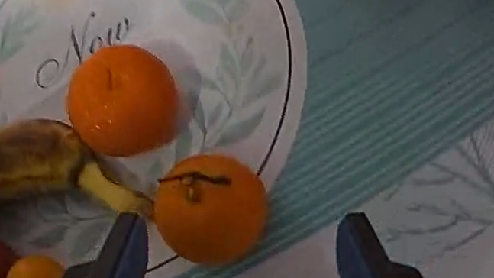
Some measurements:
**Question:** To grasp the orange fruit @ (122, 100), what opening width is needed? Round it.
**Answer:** around 5 centimeters

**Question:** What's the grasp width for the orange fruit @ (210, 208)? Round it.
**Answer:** around 4 centimeters

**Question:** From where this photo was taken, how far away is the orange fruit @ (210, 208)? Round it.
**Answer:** around 15 centimeters

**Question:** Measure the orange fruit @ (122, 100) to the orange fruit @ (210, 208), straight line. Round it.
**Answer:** around 5 centimeters

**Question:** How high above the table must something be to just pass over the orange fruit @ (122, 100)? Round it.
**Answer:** around 4 centimeters

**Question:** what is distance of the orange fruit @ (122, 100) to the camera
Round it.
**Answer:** around 17 centimeters

